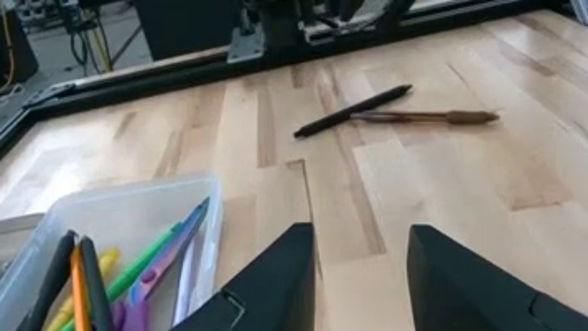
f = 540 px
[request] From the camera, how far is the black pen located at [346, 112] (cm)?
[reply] approx. 54.8 cm
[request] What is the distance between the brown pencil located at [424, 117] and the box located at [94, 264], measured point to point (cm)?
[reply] approx. 31.5 cm
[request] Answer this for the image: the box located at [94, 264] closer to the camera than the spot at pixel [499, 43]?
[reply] yes
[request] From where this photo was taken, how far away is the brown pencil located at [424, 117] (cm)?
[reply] approx. 50.6 cm
